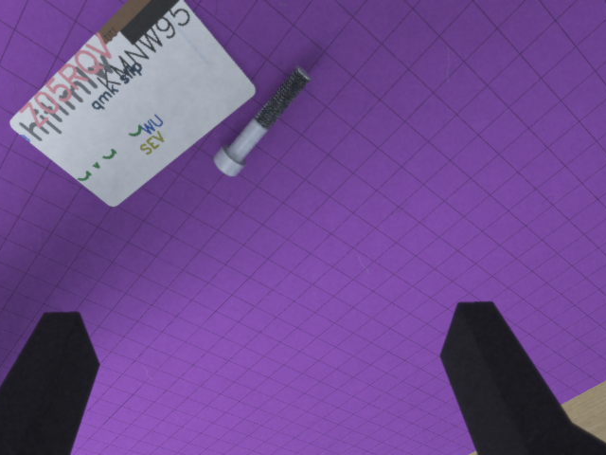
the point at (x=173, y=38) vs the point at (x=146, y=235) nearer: point at (x=173, y=38)
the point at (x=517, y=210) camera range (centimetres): 23
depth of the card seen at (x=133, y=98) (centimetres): 17
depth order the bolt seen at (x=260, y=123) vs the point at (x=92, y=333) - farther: point at (x=92, y=333)
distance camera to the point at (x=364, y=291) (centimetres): 26
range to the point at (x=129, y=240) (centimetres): 21
